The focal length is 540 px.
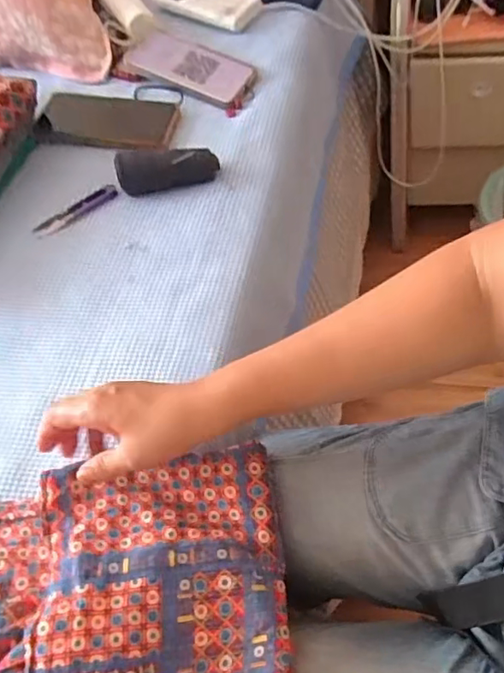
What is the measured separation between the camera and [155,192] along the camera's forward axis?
0.699 m

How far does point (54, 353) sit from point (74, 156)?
0.290 meters

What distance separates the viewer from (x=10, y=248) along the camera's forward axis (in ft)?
2.272

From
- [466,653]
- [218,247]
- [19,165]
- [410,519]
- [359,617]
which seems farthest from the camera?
[19,165]

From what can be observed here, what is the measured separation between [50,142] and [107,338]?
306 millimetres

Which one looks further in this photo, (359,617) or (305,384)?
(359,617)

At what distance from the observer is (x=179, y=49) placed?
2.751ft

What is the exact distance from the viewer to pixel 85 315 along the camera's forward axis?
2.022 feet

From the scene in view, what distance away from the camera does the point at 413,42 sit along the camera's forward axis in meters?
0.954

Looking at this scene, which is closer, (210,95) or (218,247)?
(218,247)

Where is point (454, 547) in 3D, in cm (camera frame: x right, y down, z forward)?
(16.5, 17.1, 39.6)

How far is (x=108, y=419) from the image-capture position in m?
0.403

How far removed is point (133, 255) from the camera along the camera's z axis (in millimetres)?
648

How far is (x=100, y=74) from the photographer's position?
850 mm

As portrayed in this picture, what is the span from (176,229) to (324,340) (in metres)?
0.314

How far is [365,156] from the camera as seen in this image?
3.486ft

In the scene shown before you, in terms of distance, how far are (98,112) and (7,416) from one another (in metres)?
0.449

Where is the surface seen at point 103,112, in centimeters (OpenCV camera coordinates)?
(-17.5, -27.1, 82.0)

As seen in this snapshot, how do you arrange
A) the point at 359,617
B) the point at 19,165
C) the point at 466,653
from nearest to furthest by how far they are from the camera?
the point at 466,653, the point at 359,617, the point at 19,165

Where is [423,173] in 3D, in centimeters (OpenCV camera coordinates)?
(34.4, -30.4, 109.4)

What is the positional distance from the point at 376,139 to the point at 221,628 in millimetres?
949

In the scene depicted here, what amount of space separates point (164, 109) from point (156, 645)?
65.1cm
